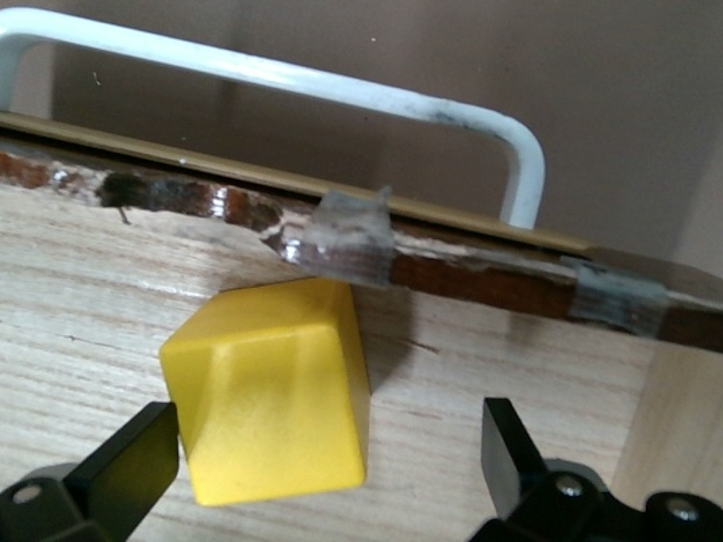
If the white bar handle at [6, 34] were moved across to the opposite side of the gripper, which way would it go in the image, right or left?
Right
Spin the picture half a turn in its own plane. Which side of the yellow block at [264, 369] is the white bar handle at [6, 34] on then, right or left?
Right
